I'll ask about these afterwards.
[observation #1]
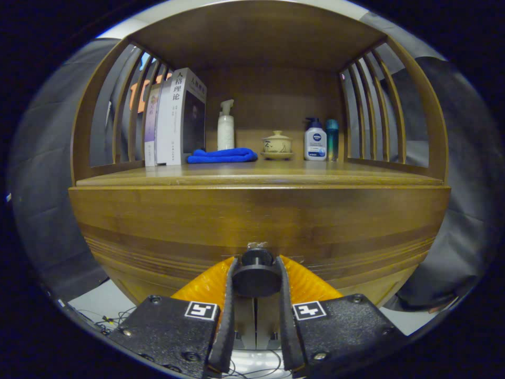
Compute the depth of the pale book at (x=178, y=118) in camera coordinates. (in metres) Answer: It's about 0.29 m away.
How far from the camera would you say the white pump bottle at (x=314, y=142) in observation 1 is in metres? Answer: 0.42 m, roughly.
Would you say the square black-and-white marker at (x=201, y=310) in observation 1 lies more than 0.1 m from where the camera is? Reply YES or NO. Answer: NO.
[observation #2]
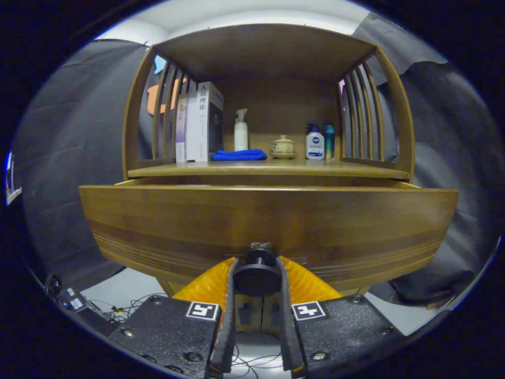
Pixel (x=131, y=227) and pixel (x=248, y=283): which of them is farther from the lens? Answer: That's pixel (x=131, y=227).
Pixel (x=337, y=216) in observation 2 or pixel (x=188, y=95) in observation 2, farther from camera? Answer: My answer is pixel (x=188, y=95) in observation 2.
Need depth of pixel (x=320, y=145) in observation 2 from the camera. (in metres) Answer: 0.51 m or so.
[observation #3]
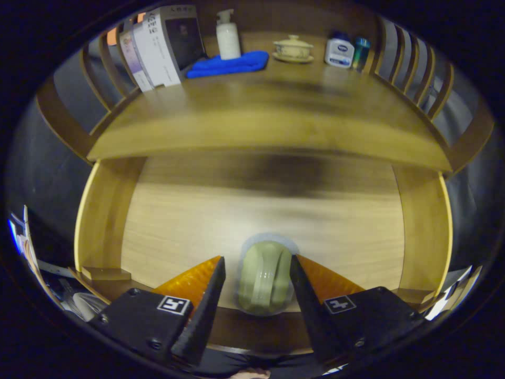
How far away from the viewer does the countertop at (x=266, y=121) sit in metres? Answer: Looks like 0.15 m.
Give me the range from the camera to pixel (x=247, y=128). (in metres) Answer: Pixel (x=247, y=128) sits about 0.14 m away.
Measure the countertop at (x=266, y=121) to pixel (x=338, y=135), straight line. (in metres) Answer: Estimated: 0.07 m.
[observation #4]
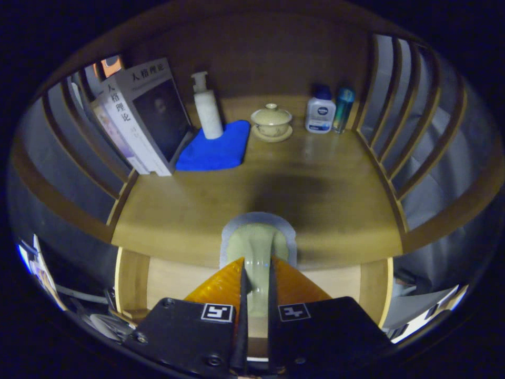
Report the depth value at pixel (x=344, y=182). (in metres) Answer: About 0.27 m.
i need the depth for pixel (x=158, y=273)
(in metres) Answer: Close to 0.31 m.
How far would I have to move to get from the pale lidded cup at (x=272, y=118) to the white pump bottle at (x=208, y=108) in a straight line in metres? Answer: Somewhere around 0.13 m.
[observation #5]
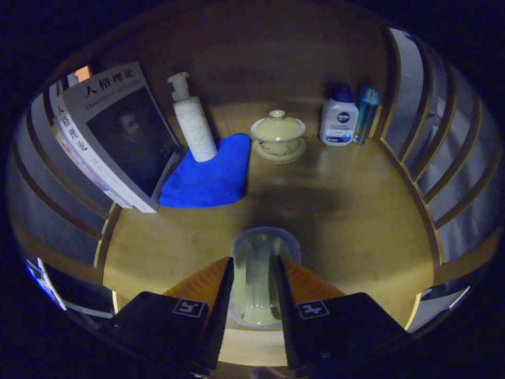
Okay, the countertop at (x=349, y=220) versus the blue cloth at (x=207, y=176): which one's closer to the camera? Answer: The closer one is the countertop.
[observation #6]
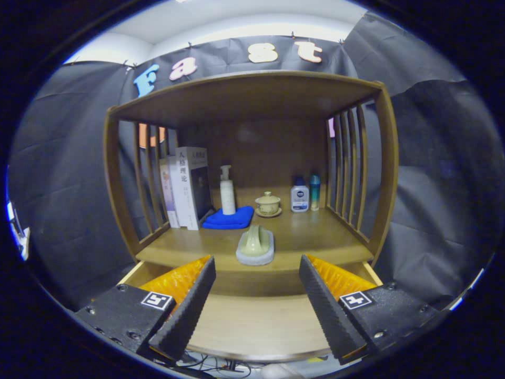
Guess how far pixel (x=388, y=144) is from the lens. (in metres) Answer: Its depth is about 0.21 m.
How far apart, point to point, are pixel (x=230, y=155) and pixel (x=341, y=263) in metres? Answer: I'd say 0.50 m.
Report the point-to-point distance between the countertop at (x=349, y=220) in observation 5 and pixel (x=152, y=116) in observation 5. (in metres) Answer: ~0.35 m
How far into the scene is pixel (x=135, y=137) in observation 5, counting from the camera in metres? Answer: The depth is 0.19 m.
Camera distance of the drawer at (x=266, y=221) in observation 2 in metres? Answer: 0.13 m.
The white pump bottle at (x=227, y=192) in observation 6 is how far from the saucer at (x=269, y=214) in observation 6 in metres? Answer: Best guess: 0.16 m.
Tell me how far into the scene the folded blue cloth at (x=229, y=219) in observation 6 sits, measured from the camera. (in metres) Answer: Around 0.49 m.
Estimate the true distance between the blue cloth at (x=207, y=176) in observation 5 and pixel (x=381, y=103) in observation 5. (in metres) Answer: Somewhere around 0.35 m.
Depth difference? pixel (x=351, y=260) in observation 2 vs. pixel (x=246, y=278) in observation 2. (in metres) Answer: Roughly 0.04 m farther from the camera.
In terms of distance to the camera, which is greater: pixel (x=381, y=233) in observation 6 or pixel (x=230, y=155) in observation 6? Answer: My answer is pixel (x=230, y=155) in observation 6.
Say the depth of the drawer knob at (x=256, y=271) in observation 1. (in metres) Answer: Looks like 0.10 m.
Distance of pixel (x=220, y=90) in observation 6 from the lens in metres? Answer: Looks like 0.28 m.
